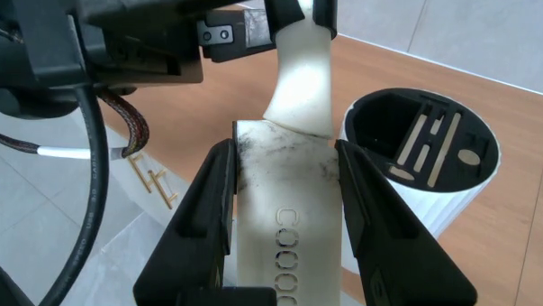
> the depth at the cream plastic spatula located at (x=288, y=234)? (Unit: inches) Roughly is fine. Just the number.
5
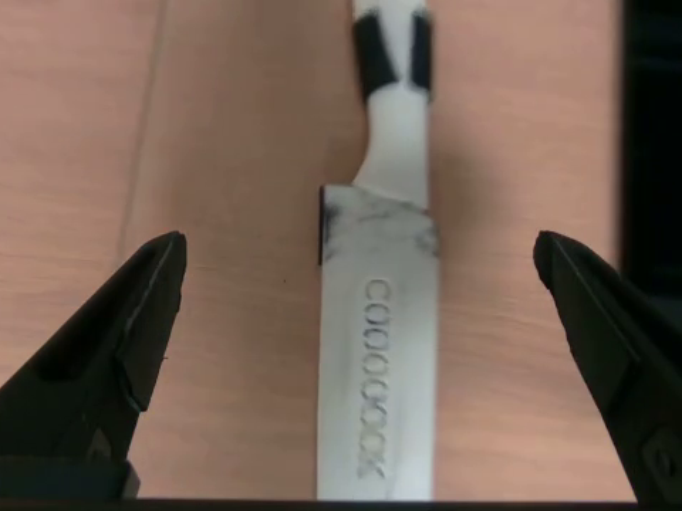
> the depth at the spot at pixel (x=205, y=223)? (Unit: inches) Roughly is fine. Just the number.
7
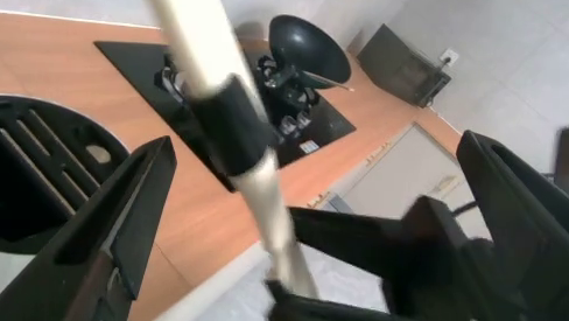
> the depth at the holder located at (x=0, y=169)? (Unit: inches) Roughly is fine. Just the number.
10
